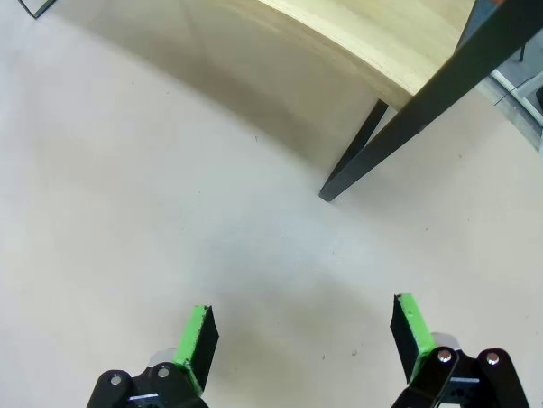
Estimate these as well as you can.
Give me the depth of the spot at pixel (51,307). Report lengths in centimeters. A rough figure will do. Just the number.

23

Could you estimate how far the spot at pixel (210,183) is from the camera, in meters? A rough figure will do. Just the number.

0.25

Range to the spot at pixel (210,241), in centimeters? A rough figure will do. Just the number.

25

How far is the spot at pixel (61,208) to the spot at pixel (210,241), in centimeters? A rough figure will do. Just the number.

14

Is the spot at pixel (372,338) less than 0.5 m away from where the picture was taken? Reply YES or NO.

YES

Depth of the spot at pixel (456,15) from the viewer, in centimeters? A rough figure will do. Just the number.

11

